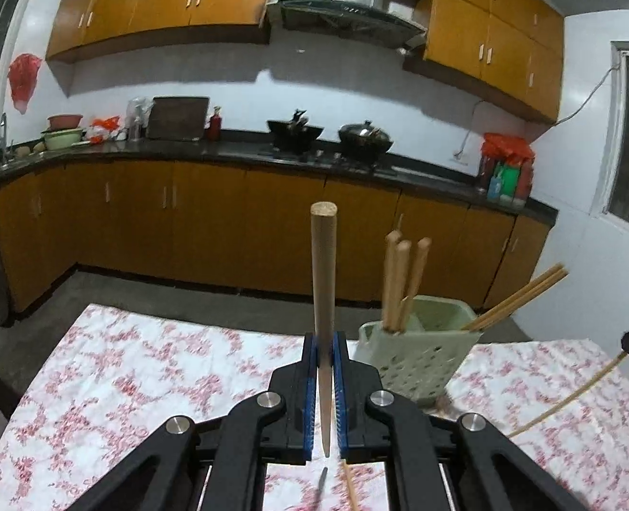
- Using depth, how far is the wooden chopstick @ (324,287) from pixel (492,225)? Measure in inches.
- around 68.0in
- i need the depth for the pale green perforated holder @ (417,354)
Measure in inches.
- around 11.1in
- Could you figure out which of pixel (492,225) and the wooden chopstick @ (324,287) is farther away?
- pixel (492,225)
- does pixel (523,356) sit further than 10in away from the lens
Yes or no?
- yes
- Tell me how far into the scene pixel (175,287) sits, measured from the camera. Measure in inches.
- around 61.7in
